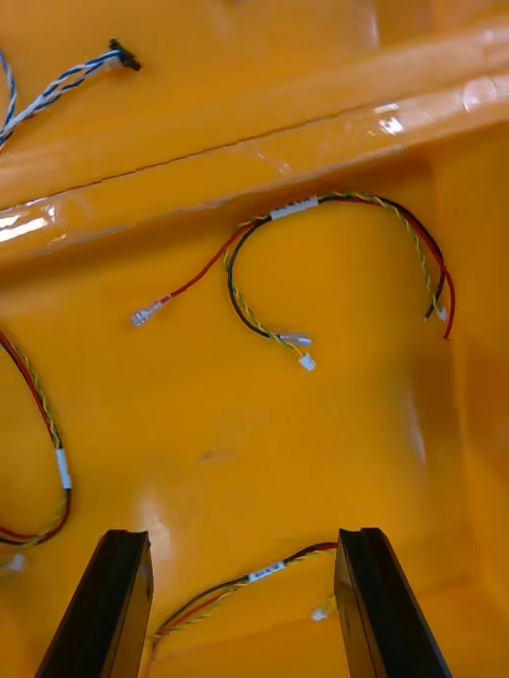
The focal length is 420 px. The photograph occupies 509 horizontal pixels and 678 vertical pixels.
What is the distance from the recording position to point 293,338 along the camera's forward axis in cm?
21.6

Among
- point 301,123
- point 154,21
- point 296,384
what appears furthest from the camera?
point 296,384

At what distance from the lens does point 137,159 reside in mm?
133

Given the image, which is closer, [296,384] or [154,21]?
[154,21]

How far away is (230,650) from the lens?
10.88 inches

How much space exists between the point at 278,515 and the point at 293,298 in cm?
13.3

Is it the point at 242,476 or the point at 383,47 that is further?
the point at 242,476

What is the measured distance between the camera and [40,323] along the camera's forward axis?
0.685 feet

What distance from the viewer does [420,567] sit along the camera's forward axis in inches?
10.73

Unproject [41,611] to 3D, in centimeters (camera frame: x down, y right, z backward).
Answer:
(17.3, -12.9, -26.1)

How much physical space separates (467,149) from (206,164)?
0.119 m

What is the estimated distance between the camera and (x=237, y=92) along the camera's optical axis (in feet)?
0.611

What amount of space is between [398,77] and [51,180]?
11.4 centimetres

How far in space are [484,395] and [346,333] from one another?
79mm

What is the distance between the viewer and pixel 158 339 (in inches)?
8.49

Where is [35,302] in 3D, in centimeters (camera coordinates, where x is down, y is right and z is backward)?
(-1.8, -10.4, -20.6)

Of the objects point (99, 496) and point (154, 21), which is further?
point (99, 496)

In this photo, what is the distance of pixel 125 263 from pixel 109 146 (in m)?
0.078

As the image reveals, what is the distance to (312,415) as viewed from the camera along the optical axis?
0.769 ft

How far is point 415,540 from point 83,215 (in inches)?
10.56

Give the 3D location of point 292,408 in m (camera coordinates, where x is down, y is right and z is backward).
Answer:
(0.039, 0.026, -0.232)

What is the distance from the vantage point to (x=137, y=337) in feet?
0.704

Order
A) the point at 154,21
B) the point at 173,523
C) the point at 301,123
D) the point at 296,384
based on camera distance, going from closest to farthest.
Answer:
1. the point at 301,123
2. the point at 154,21
3. the point at 296,384
4. the point at 173,523
